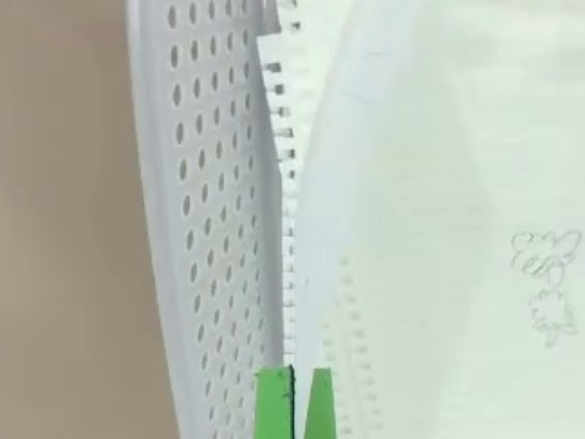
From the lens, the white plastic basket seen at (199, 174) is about 21.4 cm away.
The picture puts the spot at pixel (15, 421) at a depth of 38.7 cm.
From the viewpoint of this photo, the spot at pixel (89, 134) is 28.7 cm away.
